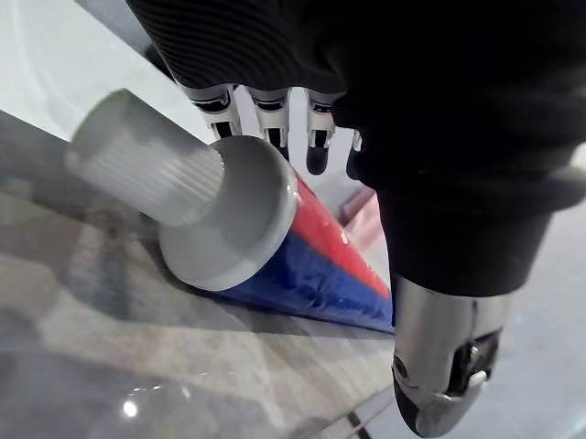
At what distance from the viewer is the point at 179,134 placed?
8.0cm

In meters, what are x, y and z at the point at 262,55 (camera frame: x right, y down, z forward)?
(-0.011, -0.046, 0.074)

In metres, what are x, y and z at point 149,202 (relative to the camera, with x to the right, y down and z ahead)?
(-0.044, -0.007, 0.081)

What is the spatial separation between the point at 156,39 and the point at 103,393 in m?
0.098

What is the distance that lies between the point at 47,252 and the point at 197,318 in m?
0.054

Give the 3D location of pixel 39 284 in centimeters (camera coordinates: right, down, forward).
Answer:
(-7.1, 1.5, 7.5)

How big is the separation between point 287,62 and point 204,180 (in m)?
0.041

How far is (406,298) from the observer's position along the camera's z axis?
0.277 feet

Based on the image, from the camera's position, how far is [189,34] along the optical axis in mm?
72

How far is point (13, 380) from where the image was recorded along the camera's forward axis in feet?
0.197

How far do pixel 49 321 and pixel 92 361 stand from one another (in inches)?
0.60

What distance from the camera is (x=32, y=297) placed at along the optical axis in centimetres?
7.2

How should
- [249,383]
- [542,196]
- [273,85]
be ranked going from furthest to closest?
1. [249,383]
2. [273,85]
3. [542,196]

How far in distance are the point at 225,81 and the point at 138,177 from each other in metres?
0.042

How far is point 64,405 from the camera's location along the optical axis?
0.215ft

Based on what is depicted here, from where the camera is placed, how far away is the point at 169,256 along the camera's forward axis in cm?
10.0

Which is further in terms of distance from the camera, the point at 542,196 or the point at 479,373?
the point at 479,373

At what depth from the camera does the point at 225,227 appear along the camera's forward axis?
0.293 ft

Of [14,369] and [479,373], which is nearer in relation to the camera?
[14,369]

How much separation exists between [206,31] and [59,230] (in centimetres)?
7.4

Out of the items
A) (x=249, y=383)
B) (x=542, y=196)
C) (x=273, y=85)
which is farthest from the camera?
(x=249, y=383)

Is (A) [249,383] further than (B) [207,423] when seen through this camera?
Yes

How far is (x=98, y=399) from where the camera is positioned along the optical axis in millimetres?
72
